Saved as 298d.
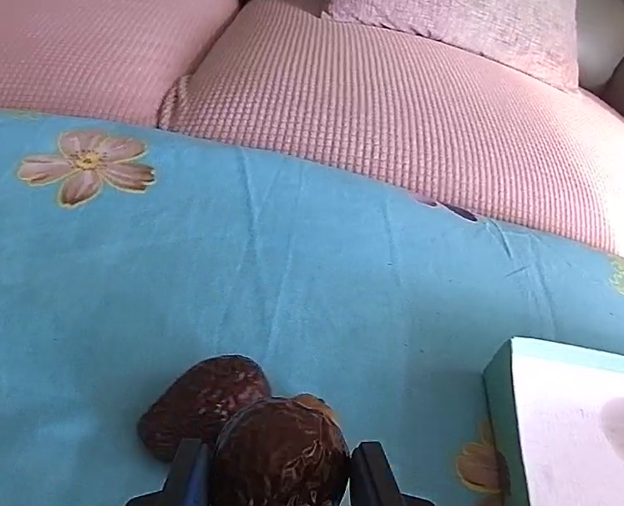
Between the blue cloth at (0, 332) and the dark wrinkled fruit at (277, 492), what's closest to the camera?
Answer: The dark wrinkled fruit.
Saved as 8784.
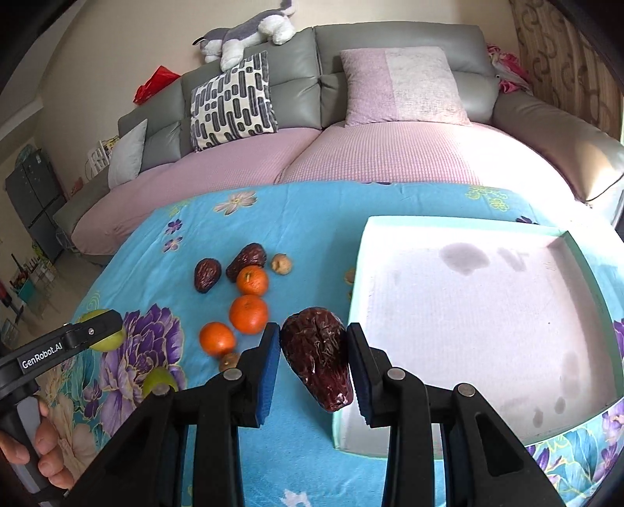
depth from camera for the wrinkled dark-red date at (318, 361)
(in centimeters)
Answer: 10.6 cm.
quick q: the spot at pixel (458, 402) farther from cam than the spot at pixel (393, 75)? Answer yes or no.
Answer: No.
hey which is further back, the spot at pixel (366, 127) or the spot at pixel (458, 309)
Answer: The spot at pixel (366, 127).
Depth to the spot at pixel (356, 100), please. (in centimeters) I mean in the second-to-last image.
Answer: 46.8 cm.
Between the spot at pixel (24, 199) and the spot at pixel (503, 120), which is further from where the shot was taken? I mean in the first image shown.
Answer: The spot at pixel (503, 120).
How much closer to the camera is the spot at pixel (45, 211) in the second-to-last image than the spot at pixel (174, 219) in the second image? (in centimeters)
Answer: 16.6 cm.
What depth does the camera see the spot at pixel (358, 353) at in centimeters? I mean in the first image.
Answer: 25.4 cm.
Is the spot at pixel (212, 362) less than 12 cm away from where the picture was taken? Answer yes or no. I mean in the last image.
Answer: No.
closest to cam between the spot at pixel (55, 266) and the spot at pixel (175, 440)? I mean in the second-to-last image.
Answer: The spot at pixel (175, 440).
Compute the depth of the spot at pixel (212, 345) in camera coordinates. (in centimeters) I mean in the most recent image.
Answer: 19.6 cm.
